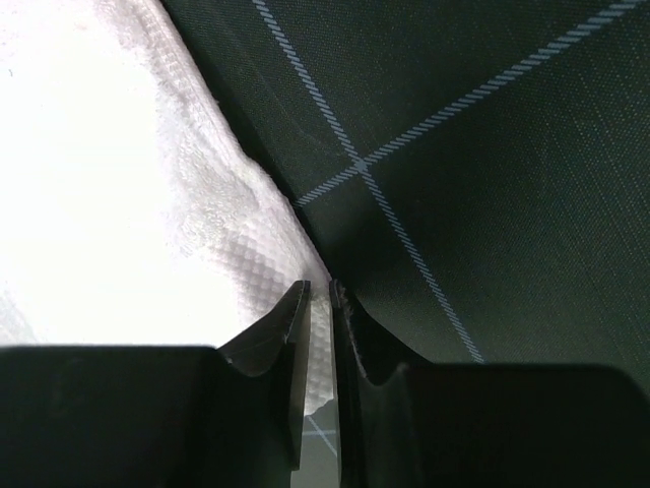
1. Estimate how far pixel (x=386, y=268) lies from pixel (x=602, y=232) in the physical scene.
Around 2.5 in.
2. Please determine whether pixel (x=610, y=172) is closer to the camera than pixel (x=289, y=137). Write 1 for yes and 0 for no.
1
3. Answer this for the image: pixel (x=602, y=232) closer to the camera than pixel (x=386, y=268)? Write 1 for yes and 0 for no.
1
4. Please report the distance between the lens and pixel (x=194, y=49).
I'd say 5.3 in.
